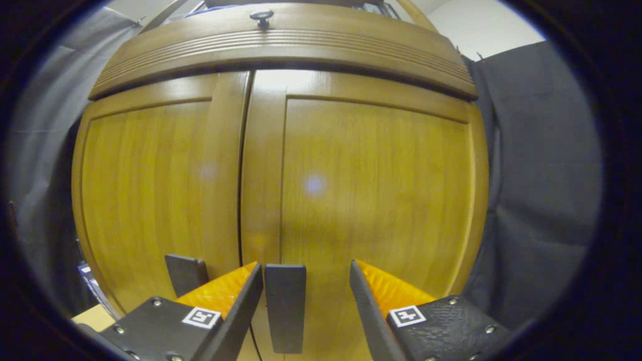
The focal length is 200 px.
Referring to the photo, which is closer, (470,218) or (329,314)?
(329,314)

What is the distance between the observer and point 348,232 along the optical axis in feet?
0.507

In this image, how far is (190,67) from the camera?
0.133 metres

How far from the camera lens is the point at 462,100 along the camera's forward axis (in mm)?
180

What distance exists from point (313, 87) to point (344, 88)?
27mm

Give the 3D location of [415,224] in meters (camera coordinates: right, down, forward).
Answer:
(0.088, 0.045, 0.164)

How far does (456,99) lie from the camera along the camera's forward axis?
175 millimetres

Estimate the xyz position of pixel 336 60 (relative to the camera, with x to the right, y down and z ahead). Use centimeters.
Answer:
(1.6, -12.4, 15.0)

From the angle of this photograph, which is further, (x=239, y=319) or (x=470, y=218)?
(x=470, y=218)

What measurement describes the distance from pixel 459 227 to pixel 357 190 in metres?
0.135

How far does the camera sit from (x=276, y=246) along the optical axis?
0.145 m

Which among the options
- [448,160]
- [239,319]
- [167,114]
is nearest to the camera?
[239,319]

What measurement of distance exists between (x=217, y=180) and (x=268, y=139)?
5.5cm

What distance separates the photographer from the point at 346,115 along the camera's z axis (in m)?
0.156

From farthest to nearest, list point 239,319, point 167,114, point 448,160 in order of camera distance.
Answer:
point 448,160, point 167,114, point 239,319

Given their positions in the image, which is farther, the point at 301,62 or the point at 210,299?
the point at 301,62

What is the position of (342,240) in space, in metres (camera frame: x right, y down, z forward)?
(0.018, 0.055, 0.154)

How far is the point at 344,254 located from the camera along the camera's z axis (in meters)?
0.154

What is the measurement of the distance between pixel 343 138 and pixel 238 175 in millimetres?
89

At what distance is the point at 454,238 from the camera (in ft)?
0.569

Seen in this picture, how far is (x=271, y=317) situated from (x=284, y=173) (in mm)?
134

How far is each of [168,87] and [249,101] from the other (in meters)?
0.095

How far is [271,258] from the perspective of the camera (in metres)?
0.144
